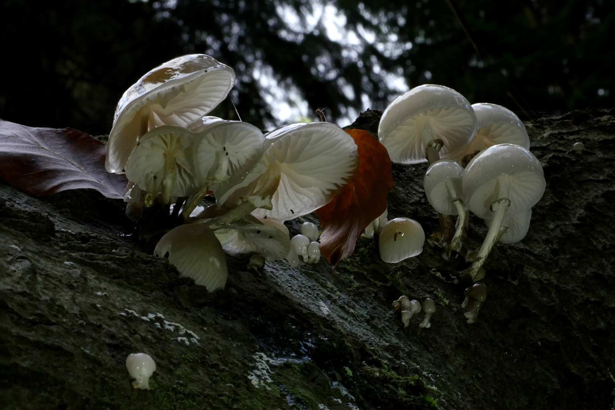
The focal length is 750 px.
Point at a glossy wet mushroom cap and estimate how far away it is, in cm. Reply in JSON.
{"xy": [166, 102], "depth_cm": 29.5}
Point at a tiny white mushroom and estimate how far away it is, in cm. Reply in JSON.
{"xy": [426, 123], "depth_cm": 36.9}
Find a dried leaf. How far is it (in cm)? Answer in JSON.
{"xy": [357, 200], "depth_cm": 32.7}
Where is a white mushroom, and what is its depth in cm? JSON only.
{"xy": [297, 170], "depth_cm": 30.9}
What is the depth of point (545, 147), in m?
0.448
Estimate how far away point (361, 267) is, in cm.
37.0
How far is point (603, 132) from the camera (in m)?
0.456
